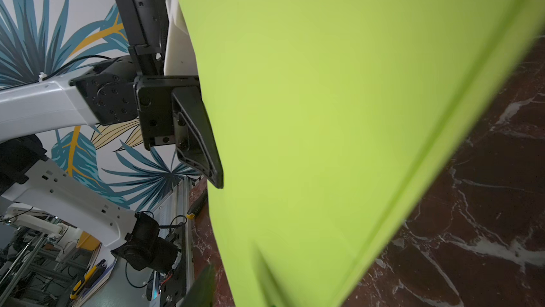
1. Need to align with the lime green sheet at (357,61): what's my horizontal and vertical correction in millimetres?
right by 17; up by 84
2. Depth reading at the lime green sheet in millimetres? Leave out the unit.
36
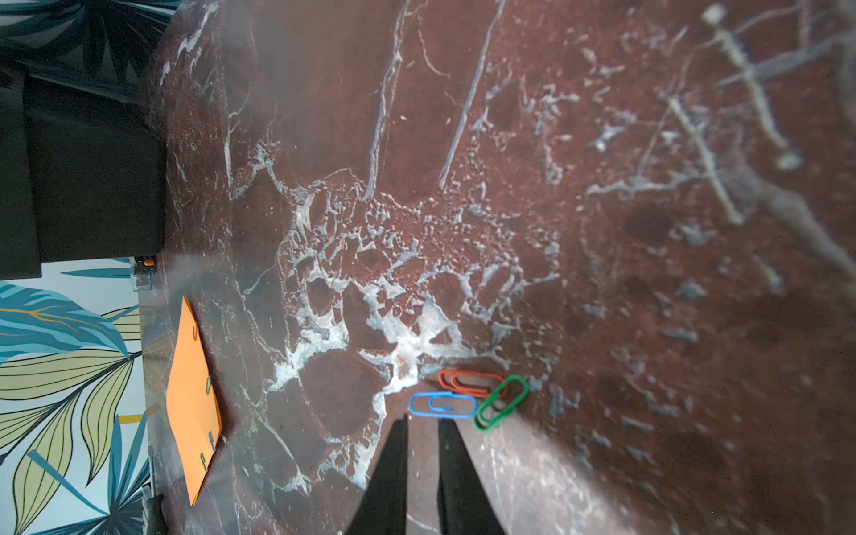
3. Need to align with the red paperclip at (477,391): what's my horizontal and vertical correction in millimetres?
right by 20; up by 0
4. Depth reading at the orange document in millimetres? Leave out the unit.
347
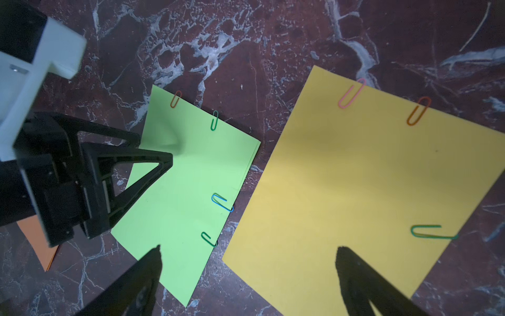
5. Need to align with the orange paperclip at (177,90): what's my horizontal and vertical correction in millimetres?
left by 89; up by 57
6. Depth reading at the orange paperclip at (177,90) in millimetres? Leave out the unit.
219
